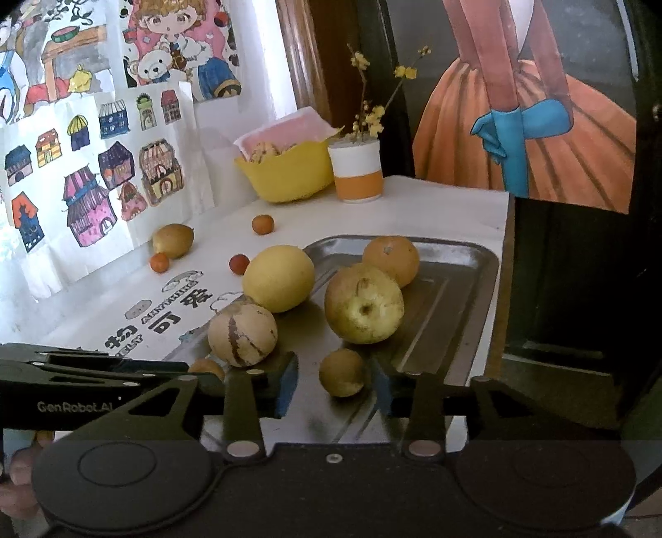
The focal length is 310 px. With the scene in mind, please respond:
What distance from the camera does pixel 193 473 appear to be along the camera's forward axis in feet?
0.15

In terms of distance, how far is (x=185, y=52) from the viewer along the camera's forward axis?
394 mm

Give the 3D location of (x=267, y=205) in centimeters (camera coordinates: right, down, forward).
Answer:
(-12.5, -14.9, 55.8)

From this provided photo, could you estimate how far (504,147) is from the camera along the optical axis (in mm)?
592

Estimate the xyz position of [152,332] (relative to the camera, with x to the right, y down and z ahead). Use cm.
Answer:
(-18.2, 4.7, 26.8)

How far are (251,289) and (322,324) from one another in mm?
62

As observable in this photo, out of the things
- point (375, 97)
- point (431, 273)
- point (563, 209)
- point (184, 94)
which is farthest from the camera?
point (375, 97)

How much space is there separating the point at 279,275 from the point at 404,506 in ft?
0.68

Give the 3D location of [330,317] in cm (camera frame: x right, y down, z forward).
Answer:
(-0.2, 2.0, 18.9)

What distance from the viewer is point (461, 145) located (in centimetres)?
65.2

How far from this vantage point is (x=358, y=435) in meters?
0.15

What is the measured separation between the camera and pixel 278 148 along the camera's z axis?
18.97 inches

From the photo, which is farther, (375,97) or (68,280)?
(375,97)

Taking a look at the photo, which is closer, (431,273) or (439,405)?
(439,405)

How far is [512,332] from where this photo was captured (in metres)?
0.85

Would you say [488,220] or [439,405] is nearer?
[439,405]

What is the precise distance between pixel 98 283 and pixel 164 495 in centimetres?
46.5

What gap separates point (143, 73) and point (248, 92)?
0.25 metres

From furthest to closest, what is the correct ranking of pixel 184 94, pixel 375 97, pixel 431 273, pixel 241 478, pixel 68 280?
pixel 375 97 > pixel 184 94 > pixel 68 280 > pixel 431 273 > pixel 241 478

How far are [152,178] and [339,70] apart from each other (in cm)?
45.5

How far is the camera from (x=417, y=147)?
2.353ft

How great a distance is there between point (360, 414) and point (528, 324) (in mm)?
872

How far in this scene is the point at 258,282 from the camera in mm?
236
